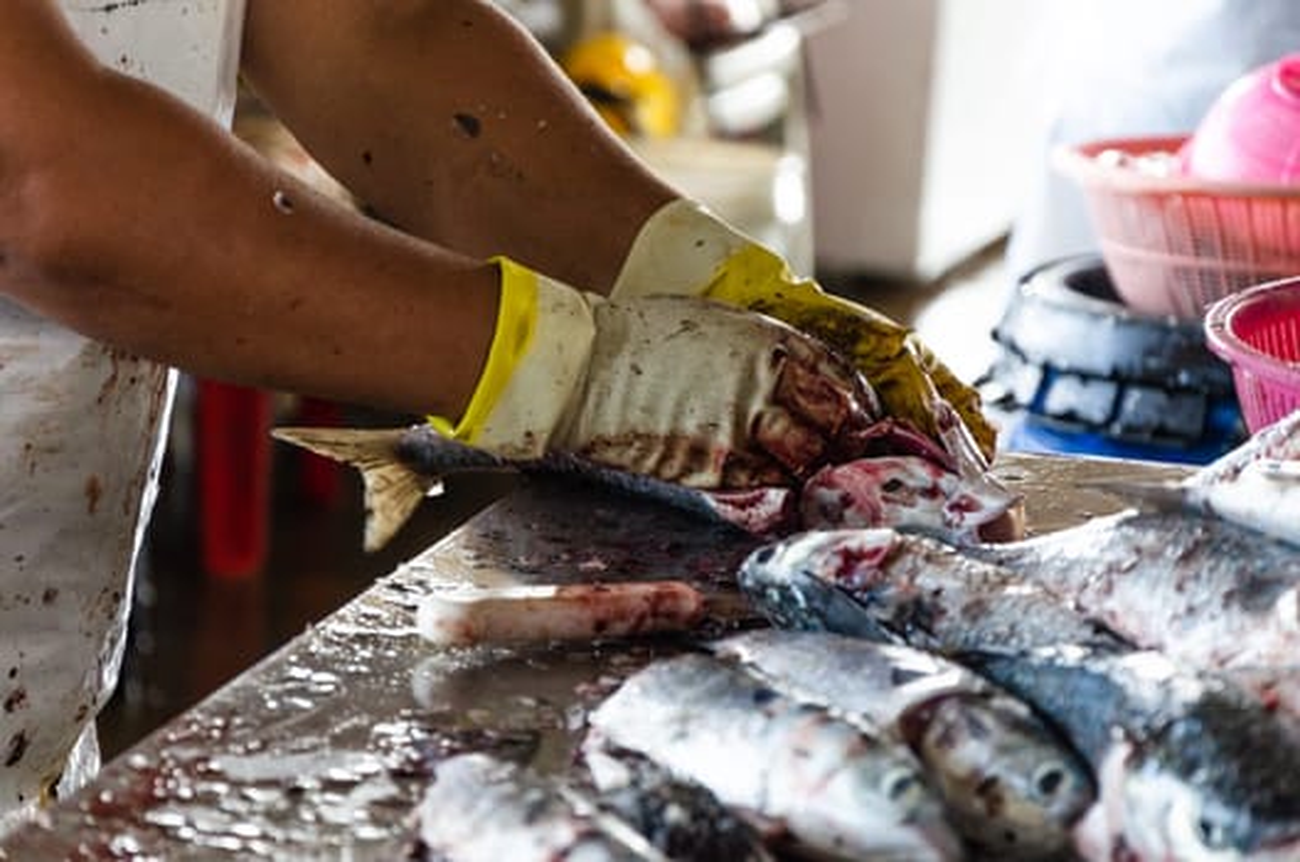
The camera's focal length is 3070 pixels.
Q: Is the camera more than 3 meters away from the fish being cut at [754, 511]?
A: no
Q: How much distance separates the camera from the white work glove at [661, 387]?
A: 1.65 meters
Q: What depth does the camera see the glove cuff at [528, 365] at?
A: 1.61 meters
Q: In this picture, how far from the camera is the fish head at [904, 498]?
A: 1.62 meters
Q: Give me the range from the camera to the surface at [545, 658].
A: 1.49 meters
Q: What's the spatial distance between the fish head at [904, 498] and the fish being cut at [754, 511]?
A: 0.08 meters
